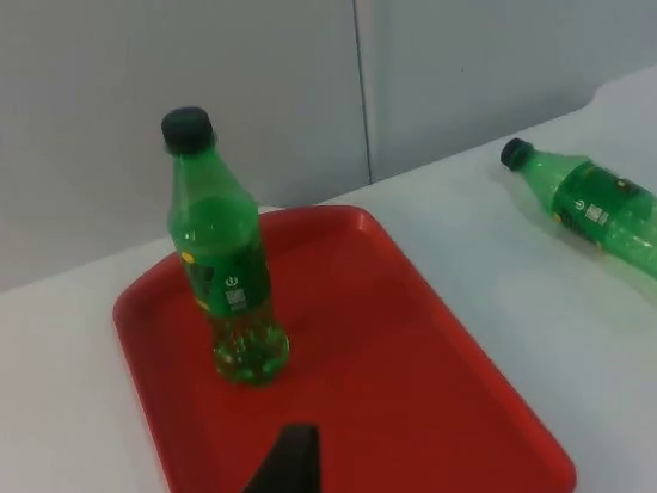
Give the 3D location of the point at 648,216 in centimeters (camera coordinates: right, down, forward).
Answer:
(26.2, -2.4, 60.3)

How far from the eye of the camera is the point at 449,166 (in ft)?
2.50

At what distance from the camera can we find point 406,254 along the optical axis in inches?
26.68

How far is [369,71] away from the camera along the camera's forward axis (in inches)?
27.83

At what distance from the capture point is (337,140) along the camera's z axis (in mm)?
743

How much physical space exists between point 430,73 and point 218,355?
36.2 centimetres

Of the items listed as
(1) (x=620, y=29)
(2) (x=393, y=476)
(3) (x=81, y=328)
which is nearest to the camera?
(2) (x=393, y=476)

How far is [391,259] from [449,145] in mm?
211

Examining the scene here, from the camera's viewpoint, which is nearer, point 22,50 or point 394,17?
point 22,50

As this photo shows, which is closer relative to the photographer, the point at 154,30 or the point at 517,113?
the point at 154,30

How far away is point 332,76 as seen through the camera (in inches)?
27.28

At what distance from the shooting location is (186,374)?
598mm

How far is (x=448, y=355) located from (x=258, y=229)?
0.20m

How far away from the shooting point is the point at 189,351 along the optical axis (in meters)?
0.61

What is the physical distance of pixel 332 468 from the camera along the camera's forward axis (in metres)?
0.10

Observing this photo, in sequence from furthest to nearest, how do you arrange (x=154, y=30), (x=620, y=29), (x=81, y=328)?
(x=620, y=29) → (x=81, y=328) → (x=154, y=30)

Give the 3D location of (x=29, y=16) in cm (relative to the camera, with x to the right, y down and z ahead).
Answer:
(-21.8, -16.8, 54.8)

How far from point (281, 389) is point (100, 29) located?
0.31 m

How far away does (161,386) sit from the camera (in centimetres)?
59.0

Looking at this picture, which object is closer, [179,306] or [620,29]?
[179,306]

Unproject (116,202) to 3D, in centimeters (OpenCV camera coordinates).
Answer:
(-19.4, -4.0, 68.0)

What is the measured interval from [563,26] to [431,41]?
6.27 inches

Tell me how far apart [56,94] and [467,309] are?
1.239 feet
